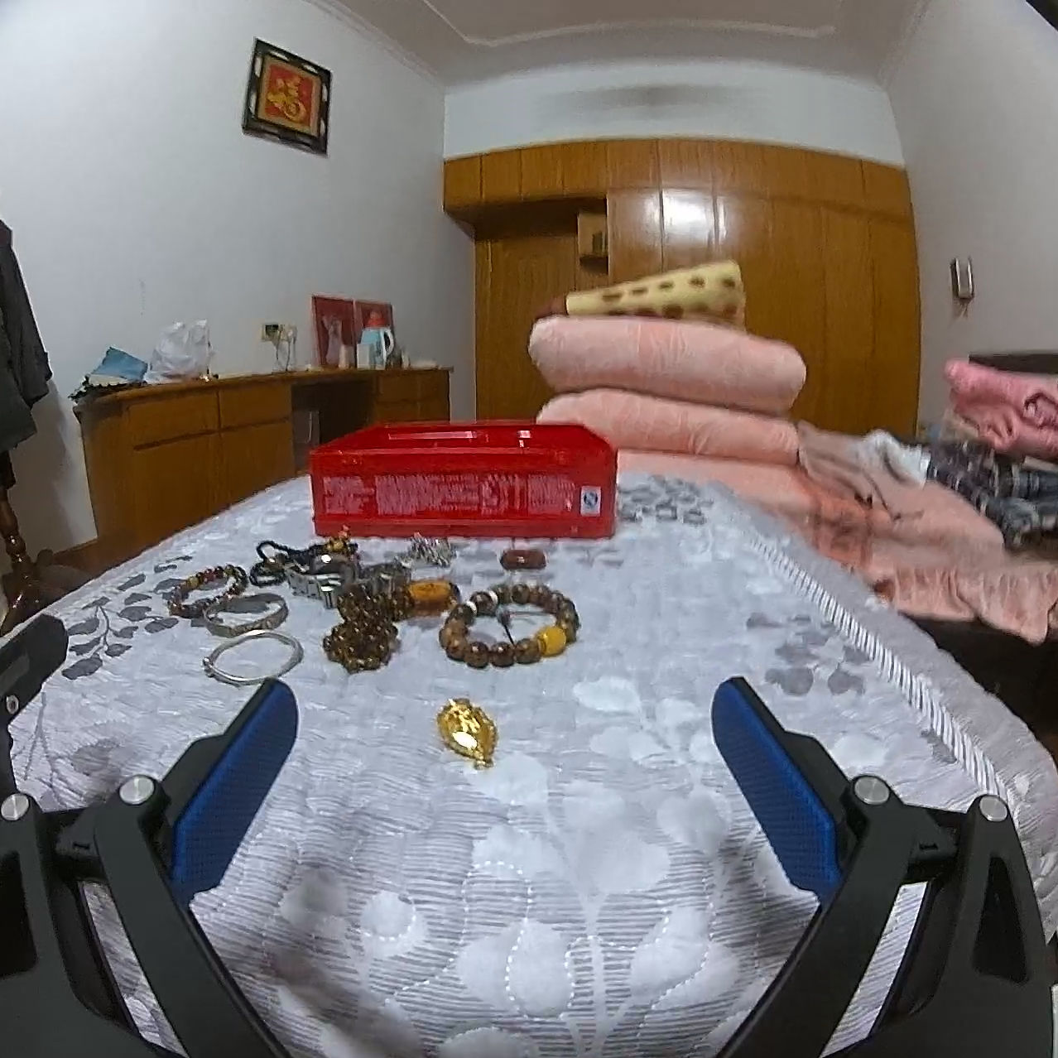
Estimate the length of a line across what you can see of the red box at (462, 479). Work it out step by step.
Real span: about 23.7 cm
Edges: (311, 479), (615, 479)
Span in pixels = 615 - 311 = 304 px
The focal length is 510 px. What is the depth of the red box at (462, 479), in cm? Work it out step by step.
Distance from the camera = focal length * real span / span in pixels = 510 * 23.7 / 304 = 39.8 cm
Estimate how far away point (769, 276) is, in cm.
273.3
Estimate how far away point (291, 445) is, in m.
1.935
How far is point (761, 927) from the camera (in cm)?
8.9
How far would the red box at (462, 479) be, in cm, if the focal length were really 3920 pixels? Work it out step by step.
Distance from the camera = focal length * real span / span in pixels = 3920 * 23.7 / 304 = 305.6 cm
